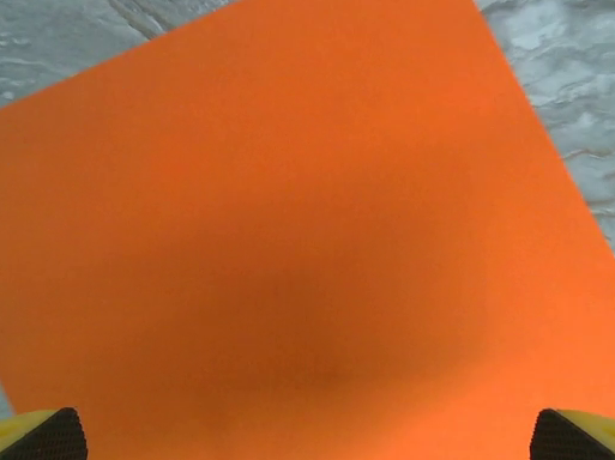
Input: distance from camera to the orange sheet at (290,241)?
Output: 148 millimetres
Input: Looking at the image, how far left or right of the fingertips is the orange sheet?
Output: left: 5 millimetres
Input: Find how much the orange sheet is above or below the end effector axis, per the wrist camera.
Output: up: 13 millimetres
